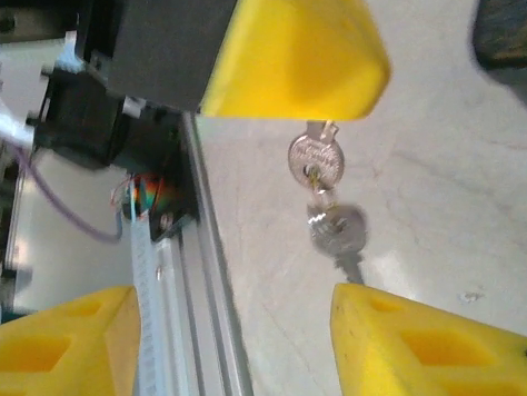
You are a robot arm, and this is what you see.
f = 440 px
lateral offset of the key at [316, 158] from the gripper fingers in millimetres?
22 millimetres right
what depth is the key at [316, 158] at
Measure in millimetres.
115 millimetres
Using the camera on my hand, how far up or down is the key at [316, 158] from where I point in millimetres?
18 millimetres up
